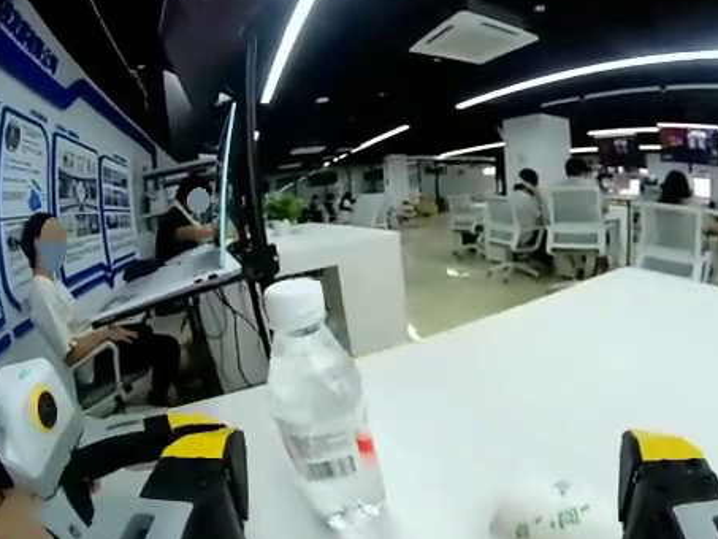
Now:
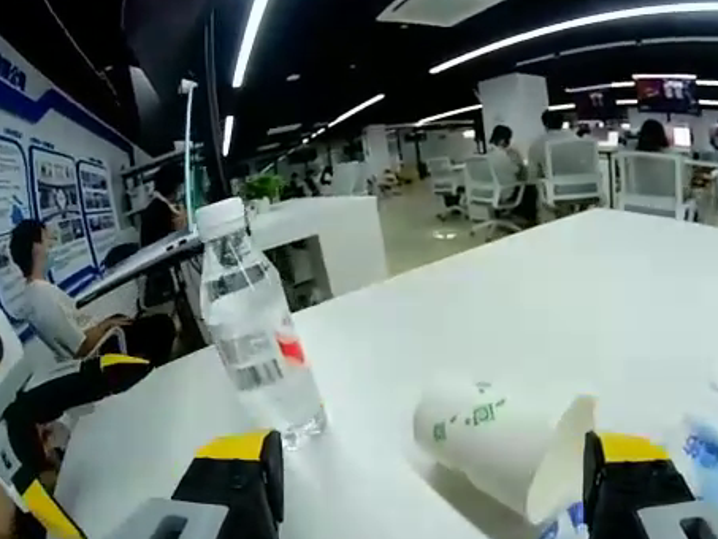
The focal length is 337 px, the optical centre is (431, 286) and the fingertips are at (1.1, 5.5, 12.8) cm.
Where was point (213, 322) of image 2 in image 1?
[285, 418]
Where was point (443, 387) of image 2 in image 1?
[524, 488]
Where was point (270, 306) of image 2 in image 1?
[354, 407]
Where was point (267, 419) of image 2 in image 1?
[331, 506]
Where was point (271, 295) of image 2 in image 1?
[356, 396]
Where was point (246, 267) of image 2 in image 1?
[327, 366]
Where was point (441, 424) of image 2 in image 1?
[525, 524]
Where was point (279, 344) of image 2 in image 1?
[357, 442]
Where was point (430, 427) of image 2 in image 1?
[512, 526]
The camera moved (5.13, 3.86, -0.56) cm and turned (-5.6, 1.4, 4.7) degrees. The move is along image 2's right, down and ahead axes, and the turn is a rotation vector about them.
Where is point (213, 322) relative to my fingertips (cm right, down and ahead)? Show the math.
In image 1: (285, 418)
Lens distortion: too large to triangulate
Estimated depth ≈ 16.3 cm
Right of the camera ≈ -12.6 cm
Down from the camera ≈ 2.1 cm
Offset = (right, down, depth) − fingertips = (-12.6, 2.1, 16.3) − (1.1, 5.5, 12.8) = (-13.7, -3.4, 3.5) cm
Between the fingers? no
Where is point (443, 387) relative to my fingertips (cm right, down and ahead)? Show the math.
In image 1: (524, 488)
Lens distortion: too large to triangulate
Estimated depth ≈ 17.9 cm
Right of the camera = (x − centre x) × depth ÷ focal length = (443 − 431) × 17.9 ÷ 337 = 0.6 cm
Down from the camera = (y − centre y) × depth ÷ focal length = (387 − 286) × 17.9 ÷ 337 = 5.4 cm
Offset = (right, down, depth) − fingertips = (0.6, 5.4, 17.9) − (1.1, 5.5, 12.8) = (-0.5, -0.1, 5.1) cm
Between the fingers? no
